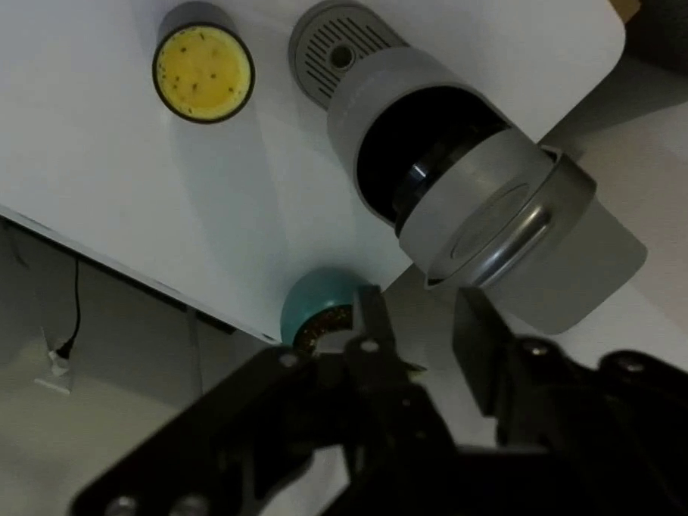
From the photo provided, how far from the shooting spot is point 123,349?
3.890ft

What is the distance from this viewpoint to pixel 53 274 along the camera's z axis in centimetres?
116.3

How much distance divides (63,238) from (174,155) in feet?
0.608

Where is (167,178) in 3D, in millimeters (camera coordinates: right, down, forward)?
(-210, -95, 654)

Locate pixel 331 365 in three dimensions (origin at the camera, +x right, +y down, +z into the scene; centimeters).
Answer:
(-0.3, 2.5, 12.8)

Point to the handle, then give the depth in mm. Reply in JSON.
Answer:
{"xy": [515, 245], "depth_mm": 297}

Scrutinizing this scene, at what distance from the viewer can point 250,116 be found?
0.631 m

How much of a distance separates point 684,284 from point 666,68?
0.359m

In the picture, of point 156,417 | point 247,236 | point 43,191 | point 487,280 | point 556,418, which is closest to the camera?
point 556,418

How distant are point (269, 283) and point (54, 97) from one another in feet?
1.158

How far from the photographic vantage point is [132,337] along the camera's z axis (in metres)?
1.212

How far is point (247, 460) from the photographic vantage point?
100 millimetres

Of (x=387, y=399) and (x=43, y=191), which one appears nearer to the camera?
(x=387, y=399)

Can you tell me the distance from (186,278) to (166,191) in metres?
0.136

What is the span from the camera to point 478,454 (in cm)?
9.5

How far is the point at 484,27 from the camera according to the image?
0.634 metres

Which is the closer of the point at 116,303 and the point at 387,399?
the point at 387,399

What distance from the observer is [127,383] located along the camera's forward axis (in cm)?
115.4
